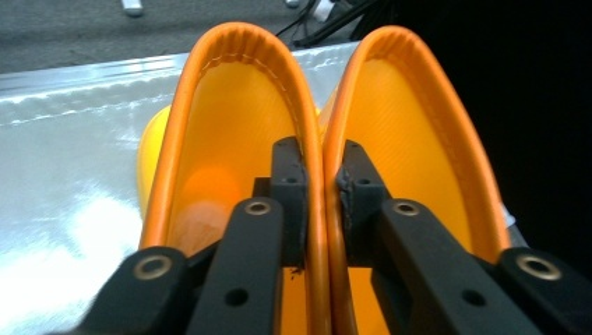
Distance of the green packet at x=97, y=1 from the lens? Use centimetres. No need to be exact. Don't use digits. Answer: Not found
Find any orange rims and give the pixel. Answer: x=317, y=140
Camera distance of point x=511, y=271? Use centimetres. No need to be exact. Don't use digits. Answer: Six centimetres
